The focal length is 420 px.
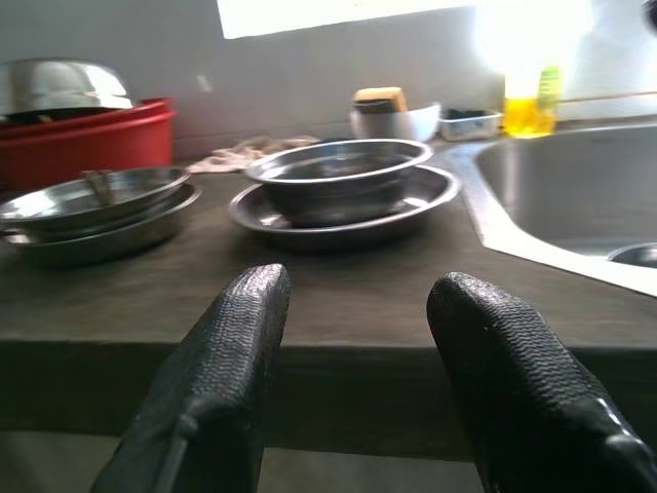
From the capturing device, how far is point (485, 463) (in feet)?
0.239

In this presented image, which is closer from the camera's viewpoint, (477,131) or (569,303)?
(569,303)

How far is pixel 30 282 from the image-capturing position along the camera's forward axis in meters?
0.322

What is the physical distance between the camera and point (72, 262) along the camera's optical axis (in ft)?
1.095

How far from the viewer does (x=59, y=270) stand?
33.6 centimetres

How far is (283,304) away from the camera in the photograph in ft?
0.317

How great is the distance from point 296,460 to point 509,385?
244 millimetres

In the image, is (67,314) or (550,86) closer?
(67,314)

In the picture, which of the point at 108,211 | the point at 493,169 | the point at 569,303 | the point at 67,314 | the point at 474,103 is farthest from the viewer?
the point at 474,103

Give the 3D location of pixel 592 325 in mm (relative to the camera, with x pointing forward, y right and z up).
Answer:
(194, 122, -39)

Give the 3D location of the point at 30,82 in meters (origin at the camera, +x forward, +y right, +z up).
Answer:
(0.535, -0.387, 0.204)

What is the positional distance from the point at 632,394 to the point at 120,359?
0.259 m

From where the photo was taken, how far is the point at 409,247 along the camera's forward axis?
0.298 metres

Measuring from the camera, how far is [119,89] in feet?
1.964

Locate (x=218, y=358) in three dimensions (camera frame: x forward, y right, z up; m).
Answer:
(0.062, -0.017, -0.017)

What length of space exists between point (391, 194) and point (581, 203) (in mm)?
452

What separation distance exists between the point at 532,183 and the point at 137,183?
53.0cm

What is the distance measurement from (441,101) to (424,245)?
1.519 feet

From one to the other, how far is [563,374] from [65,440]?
1.119ft

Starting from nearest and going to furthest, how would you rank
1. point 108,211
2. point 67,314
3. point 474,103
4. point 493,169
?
point 67,314 < point 108,211 < point 493,169 < point 474,103

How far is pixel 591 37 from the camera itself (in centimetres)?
61.0

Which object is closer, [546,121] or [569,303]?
[569,303]

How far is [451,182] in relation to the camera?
33.1 centimetres
